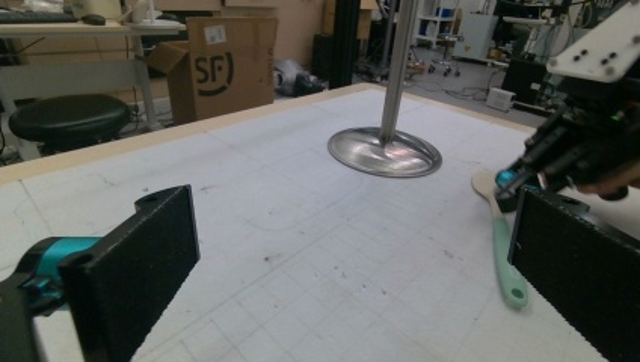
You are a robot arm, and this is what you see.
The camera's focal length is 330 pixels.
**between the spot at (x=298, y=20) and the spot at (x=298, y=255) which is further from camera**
the spot at (x=298, y=20)

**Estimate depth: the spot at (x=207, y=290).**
about 8.7 inches

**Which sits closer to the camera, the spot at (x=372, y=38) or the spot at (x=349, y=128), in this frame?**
the spot at (x=349, y=128)

